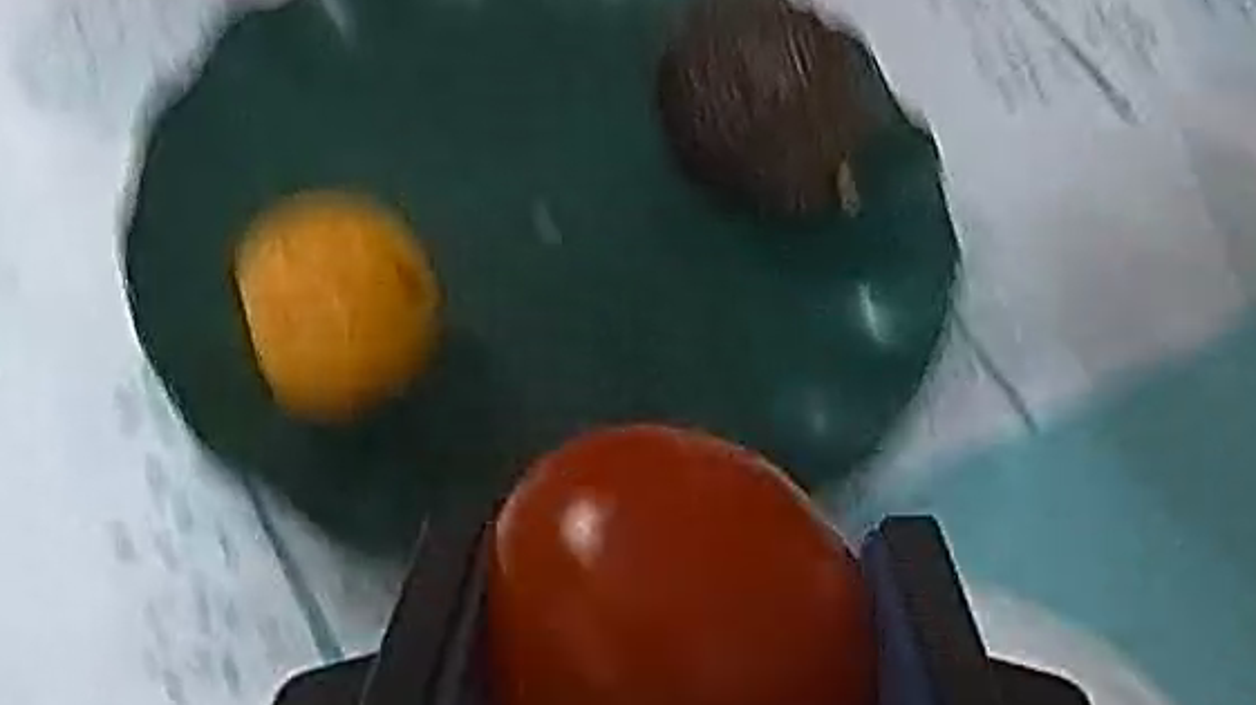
Keeping the dark green wavy-edged plate seen at (462, 74) where it is, which way must the red tomato seen at (686, 659) be moved to reach it, right or left? left
With the dark green wavy-edged plate seen at (462, 74) as the reference, is the small yellow fruit seen at (336, 285) down or up on screen? down
Compared with 25 millimeters, is the small yellow fruit seen at (336, 285) wider? Yes or no? yes
With the red tomato seen at (686, 659) as the destination, does the dark green wavy-edged plate seen at (462, 74) travel closer to the camera or farther from the camera? closer
As the image shows it, is the red tomato seen at (686, 659) left or right of the small yellow fruit seen at (336, 285)? right
Within the camera frame, is the dark green wavy-edged plate seen at (462, 74) situated up or down from the red tomato seen at (686, 659)? up
in terms of distance from the camera, is the small yellow fruit seen at (336, 285) farther or closer than the red tomato seen at (686, 659)? farther
